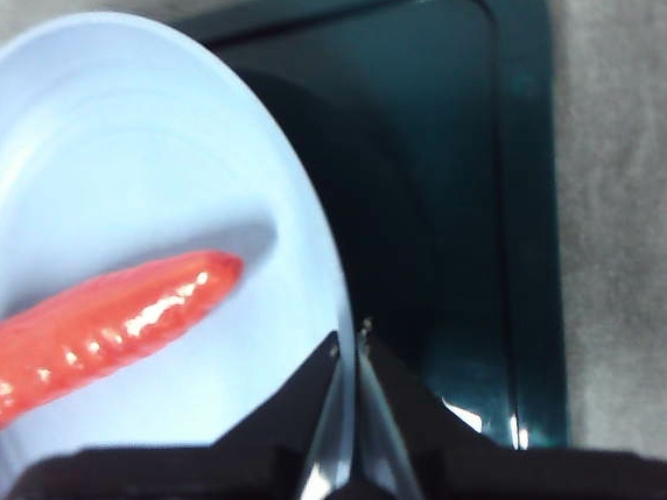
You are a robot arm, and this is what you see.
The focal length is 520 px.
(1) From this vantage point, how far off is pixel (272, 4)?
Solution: 15.9 centimeters
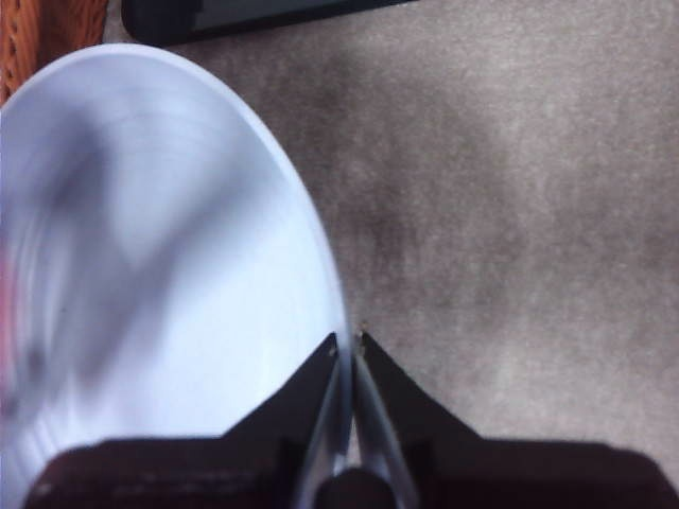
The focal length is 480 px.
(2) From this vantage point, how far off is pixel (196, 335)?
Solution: 17.5 centimeters
